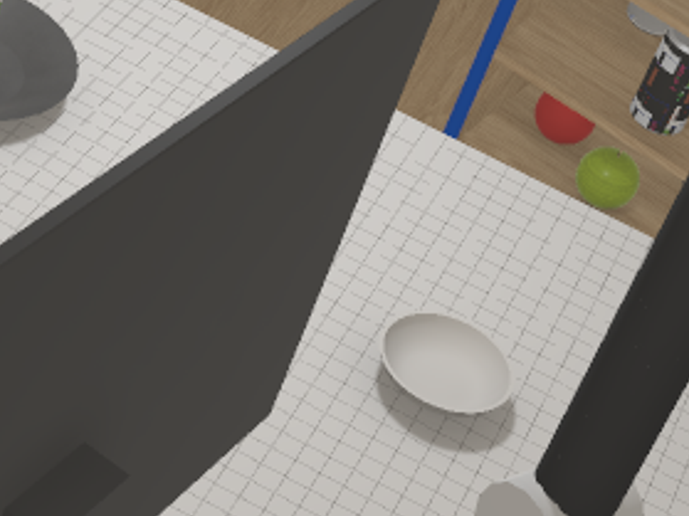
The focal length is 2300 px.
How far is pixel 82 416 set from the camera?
0.95 metres

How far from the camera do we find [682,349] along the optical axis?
117.0 cm

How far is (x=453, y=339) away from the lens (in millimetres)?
1521

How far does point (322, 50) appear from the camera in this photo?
0.95 m

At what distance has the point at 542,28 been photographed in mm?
2768

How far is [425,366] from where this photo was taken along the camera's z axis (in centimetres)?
150.3
